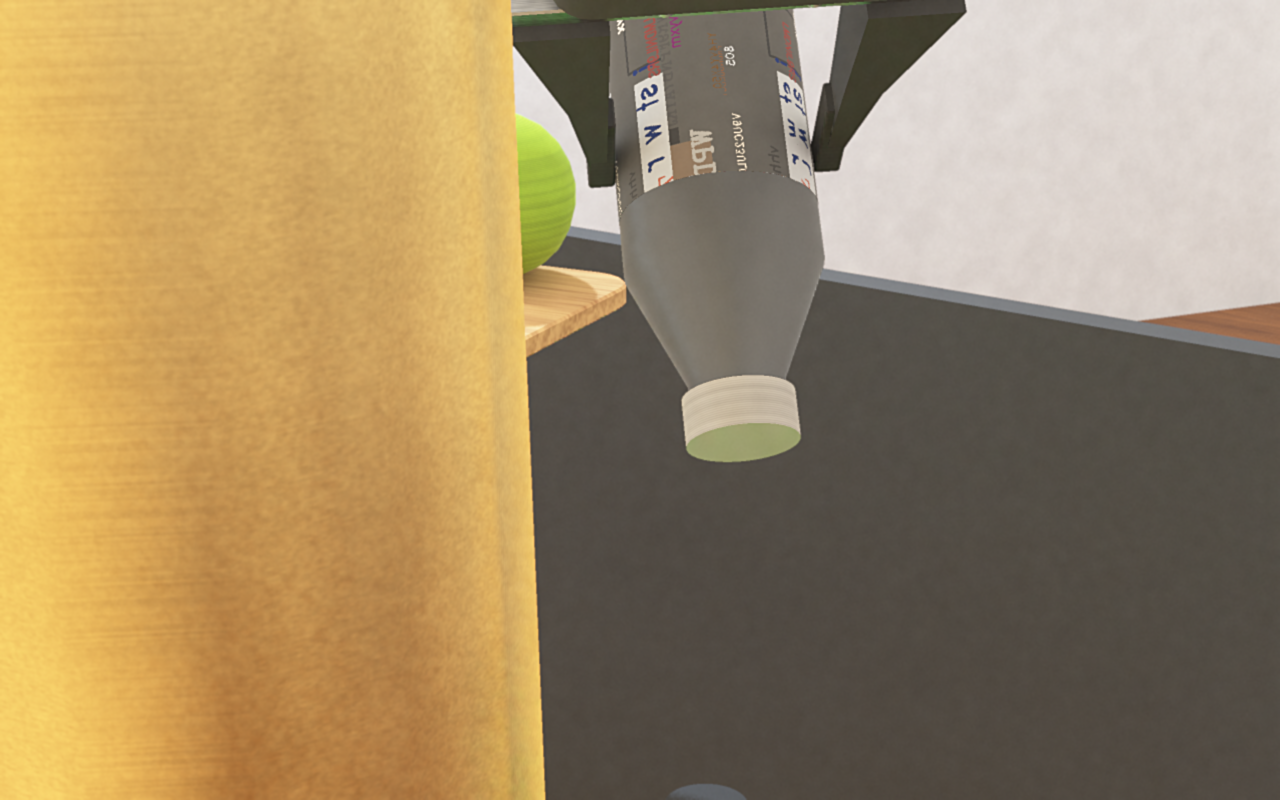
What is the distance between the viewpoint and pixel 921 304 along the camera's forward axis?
981 mm

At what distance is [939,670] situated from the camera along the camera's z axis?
3.370ft

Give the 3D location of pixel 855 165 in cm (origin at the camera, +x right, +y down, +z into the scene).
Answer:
(45.3, -49.3, 429.1)

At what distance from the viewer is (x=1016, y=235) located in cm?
450.5

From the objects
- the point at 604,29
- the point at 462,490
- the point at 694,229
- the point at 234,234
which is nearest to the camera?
the point at 234,234

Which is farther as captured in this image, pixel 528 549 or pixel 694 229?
pixel 694 229

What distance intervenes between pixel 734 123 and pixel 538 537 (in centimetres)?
65.8

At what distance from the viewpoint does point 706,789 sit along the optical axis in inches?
29.31

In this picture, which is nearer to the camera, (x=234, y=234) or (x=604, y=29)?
(x=234, y=234)

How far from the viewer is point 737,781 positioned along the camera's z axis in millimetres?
1126

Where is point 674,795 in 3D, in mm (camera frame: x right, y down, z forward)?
(13, 143, 740)

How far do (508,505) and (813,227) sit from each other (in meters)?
0.30

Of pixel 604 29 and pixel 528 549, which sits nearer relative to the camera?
pixel 528 549

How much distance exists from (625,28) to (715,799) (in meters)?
0.31

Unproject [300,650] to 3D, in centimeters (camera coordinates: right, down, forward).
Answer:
(-3.8, 2.8, 22.7)

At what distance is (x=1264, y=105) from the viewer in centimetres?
467.9

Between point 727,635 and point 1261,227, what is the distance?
3967 millimetres

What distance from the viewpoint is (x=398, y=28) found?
0.695ft

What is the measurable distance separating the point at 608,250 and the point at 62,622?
34.42 inches

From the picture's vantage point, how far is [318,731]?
0.23 meters

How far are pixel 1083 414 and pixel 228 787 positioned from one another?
758 mm

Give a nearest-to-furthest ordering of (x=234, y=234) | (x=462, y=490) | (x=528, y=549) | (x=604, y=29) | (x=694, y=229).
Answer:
(x=234, y=234)
(x=462, y=490)
(x=528, y=549)
(x=604, y=29)
(x=694, y=229)

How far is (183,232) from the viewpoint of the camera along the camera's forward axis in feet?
0.67
